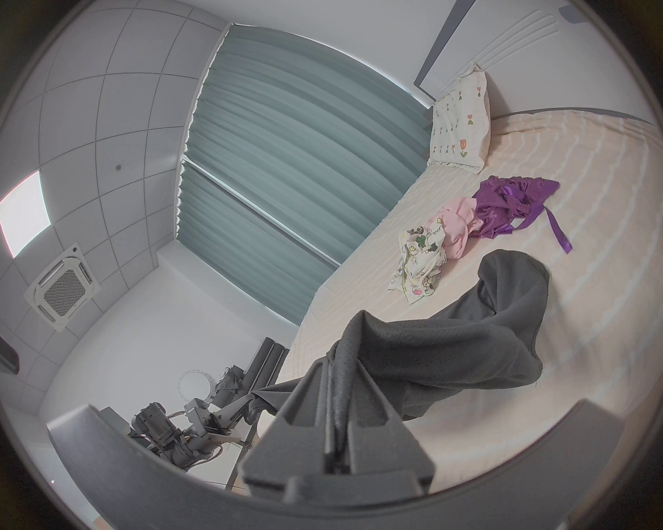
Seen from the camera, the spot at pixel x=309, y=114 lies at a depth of 1.31 metres.
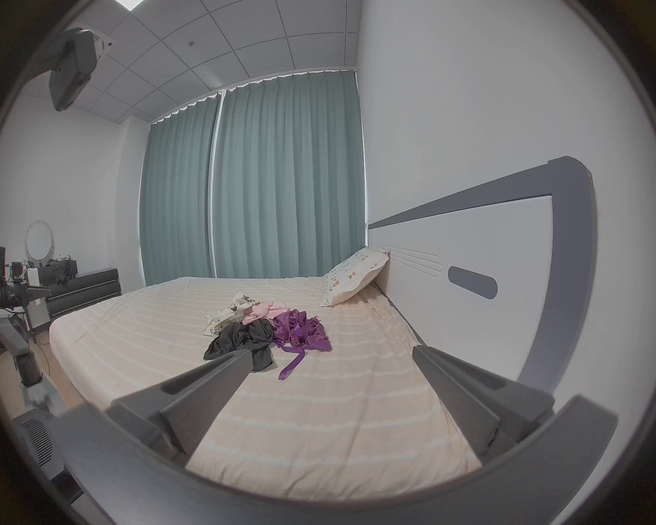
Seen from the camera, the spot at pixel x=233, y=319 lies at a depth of 0.60 metres.
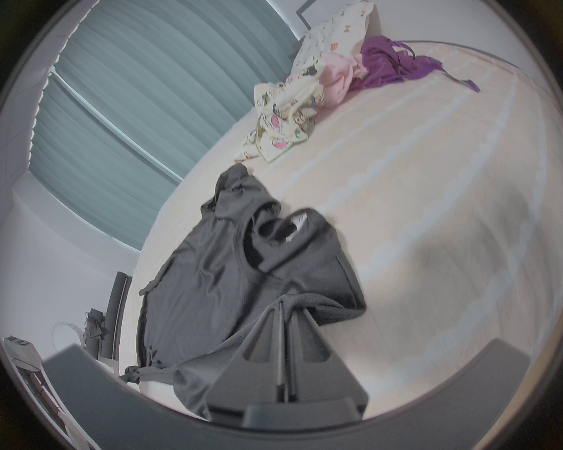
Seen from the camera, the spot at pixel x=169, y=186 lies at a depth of 1.46 metres.
